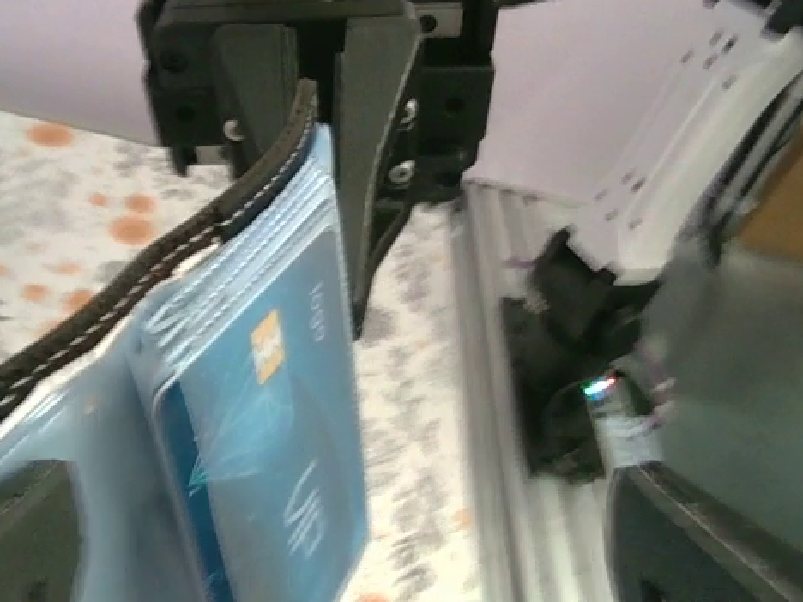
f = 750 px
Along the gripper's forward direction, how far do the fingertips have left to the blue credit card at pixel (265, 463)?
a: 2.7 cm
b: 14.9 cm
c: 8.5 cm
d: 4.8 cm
a: 2.7 cm
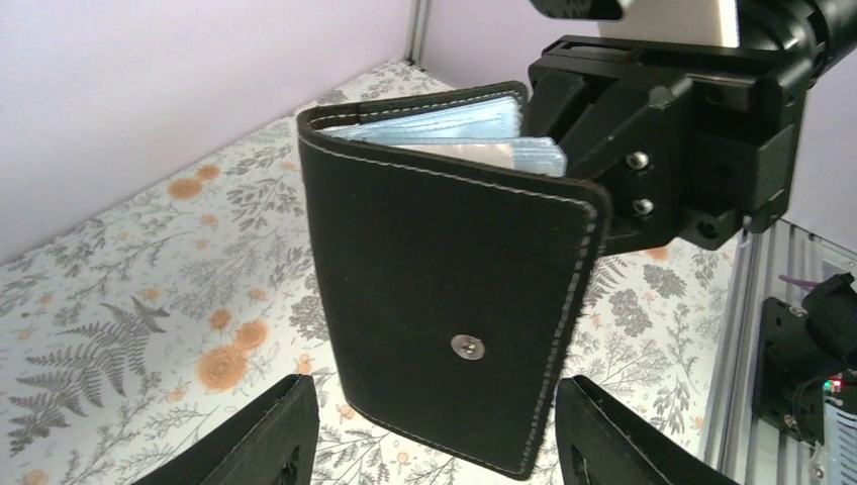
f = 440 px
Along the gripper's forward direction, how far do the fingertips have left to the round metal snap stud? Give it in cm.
2.0 cm
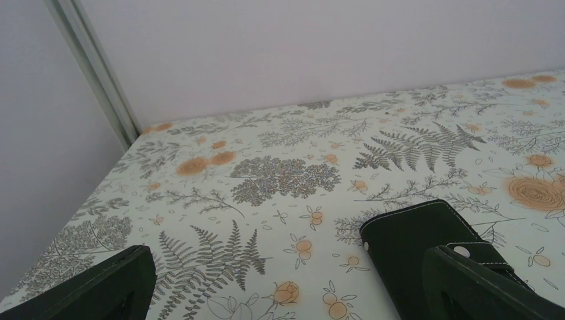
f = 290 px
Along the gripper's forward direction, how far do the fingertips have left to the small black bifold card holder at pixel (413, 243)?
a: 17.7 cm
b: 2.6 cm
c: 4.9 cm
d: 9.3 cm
d: 9.3 cm
